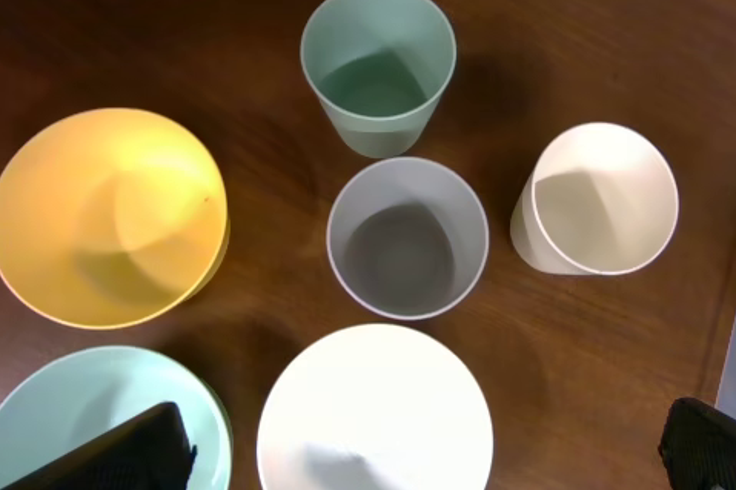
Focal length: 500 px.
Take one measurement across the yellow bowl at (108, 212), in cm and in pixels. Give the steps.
Actual size ≈ 11.8 cm
Opposite edges: (92, 110), (122, 326)
Size in the image = sqrt((122 - 92)^2 + (326 - 110)^2) = 218 px
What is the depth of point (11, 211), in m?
0.260
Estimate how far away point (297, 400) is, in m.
0.270
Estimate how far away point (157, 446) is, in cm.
8.5
